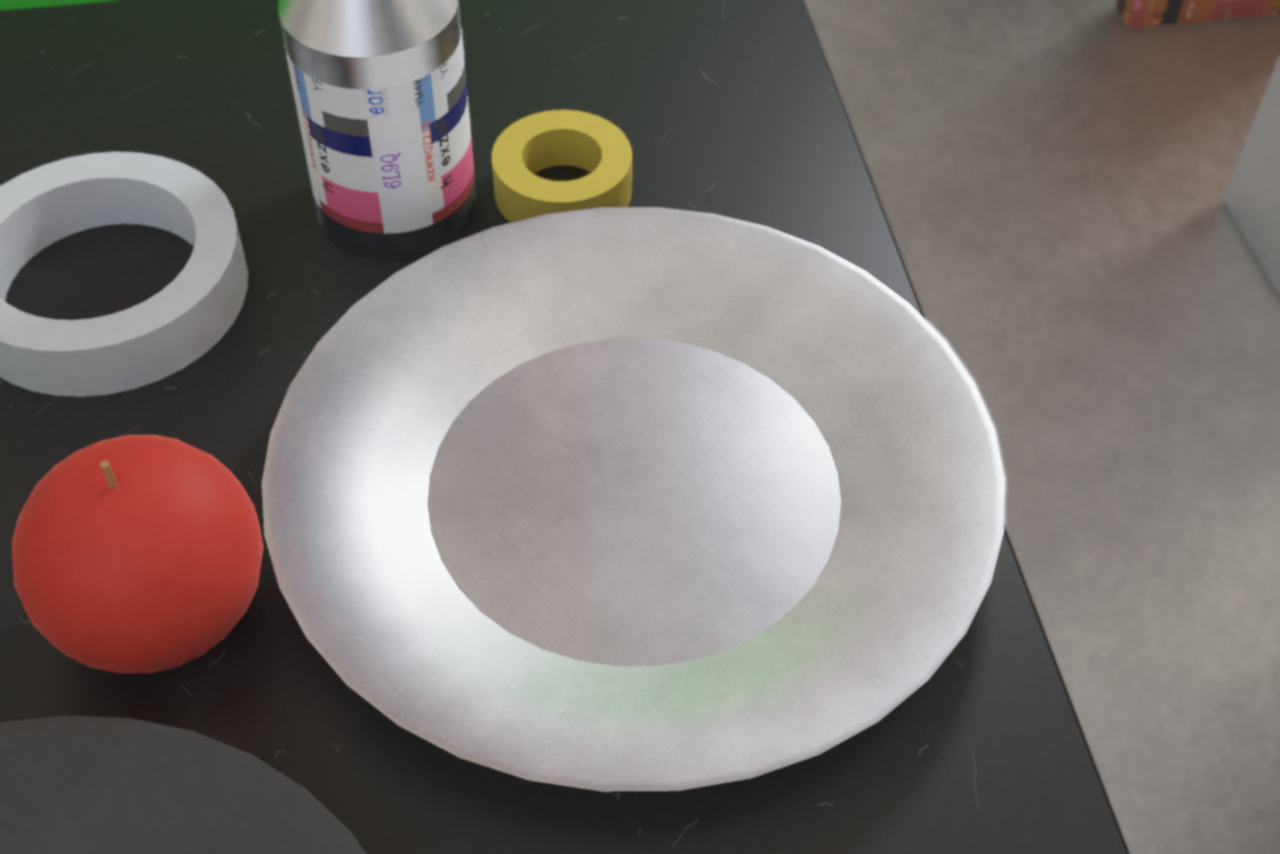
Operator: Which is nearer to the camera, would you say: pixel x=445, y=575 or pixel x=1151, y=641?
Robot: pixel x=445, y=575
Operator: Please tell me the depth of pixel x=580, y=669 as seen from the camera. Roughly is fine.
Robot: approx. 50cm
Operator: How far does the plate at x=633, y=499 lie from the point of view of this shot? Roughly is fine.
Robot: approx. 54cm
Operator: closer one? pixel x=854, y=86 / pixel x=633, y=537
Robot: pixel x=633, y=537
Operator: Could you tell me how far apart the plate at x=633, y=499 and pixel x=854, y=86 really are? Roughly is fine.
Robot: approx. 172cm
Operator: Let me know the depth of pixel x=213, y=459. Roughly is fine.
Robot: approx. 49cm
